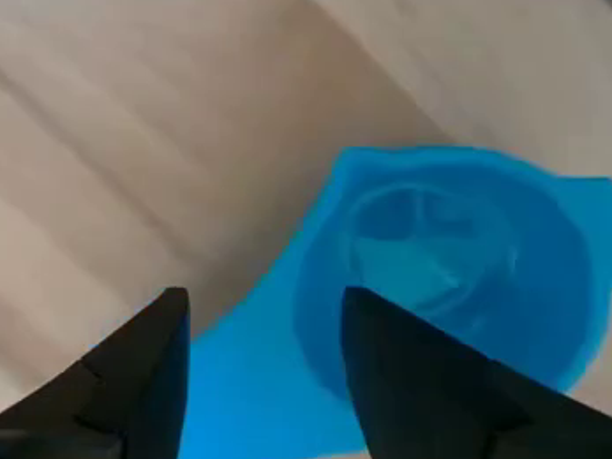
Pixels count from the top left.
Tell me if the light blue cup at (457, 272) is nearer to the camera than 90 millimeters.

No.

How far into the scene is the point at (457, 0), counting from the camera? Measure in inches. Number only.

5.5

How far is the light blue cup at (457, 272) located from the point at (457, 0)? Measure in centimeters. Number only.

6.5

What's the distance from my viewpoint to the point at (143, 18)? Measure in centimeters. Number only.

13.7

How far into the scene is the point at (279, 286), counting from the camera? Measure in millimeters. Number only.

128

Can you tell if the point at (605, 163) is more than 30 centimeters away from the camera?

No.

